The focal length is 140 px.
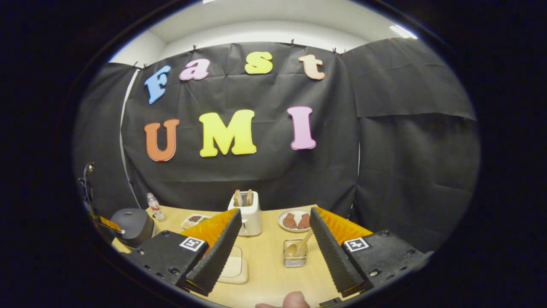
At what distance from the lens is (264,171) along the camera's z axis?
2.787 ft

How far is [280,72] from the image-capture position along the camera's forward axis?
837 mm

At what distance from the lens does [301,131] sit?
0.862 metres

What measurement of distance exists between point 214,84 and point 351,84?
43.01 inches

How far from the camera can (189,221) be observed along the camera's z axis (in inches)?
21.88

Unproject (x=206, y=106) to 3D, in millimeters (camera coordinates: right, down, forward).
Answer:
(-448, -377, 768)

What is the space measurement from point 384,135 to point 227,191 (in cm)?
112.3

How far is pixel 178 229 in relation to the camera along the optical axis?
1.550ft

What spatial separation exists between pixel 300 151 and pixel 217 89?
28.85 inches

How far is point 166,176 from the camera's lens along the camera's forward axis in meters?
0.730

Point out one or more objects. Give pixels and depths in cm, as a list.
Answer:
- chopstick holder [295,253]: 32.1 cm

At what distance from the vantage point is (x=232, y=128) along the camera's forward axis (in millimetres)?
818

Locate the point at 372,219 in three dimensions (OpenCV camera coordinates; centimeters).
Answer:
(73.4, 53.2, 72.9)

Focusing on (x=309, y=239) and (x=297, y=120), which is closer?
(x=309, y=239)

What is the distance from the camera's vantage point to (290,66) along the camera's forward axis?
2.756ft

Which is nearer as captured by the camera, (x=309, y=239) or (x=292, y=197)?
(x=309, y=239)

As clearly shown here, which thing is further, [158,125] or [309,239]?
[158,125]

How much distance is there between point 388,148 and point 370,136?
178 mm
